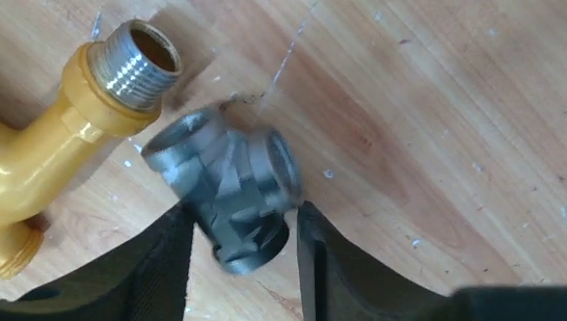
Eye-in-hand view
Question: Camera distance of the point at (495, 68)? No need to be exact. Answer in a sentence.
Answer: As far as I can tell, the point at (495, 68) is 124 mm from the camera.

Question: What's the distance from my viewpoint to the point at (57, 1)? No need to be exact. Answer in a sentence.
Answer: The range from the camera to the point at (57, 1) is 125 mm.

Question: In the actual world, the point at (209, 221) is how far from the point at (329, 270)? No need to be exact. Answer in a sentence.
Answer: The distance of the point at (209, 221) from the point at (329, 270) is about 48 mm.

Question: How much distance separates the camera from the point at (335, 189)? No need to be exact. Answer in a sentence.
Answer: The distance from the camera to the point at (335, 189) is 147 mm.

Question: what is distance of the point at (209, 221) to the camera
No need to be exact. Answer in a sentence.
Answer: In camera coordinates, the point at (209, 221) has a depth of 126 mm.

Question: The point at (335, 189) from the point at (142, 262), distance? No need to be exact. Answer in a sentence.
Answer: Measured in 3D, the distance from the point at (335, 189) to the point at (142, 262) is 74 mm.

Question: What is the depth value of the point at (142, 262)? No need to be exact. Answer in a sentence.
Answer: The point at (142, 262) lies at roughly 91 mm from the camera.

